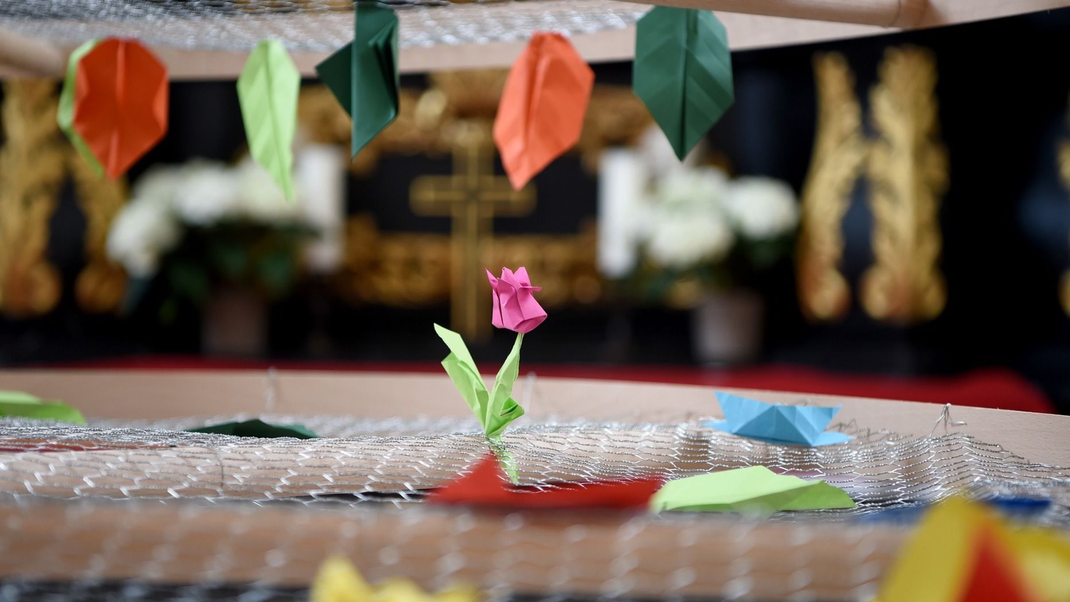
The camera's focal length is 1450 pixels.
[request] So which is further, the point at (386, 466) or the white candle located at (619, 209)?
A. the point at (386, 466) B. the white candle located at (619, 209)
[reply] B
[request] Estimate the camera's range to the flower arrangement located at (207, 235).
A. 2.9 m B. 5.6 m C. 1.5 m
[reply] A
[request] Find the depth of the gold cross located at (471, 218).
A. 1.5 m B. 3.1 m C. 0.8 m
[reply] B
[request] How far off is the point at (235, 214) from whoever took this picture?
A. 2.9 m B. 6.1 m C. 12.7 m
[reply] A
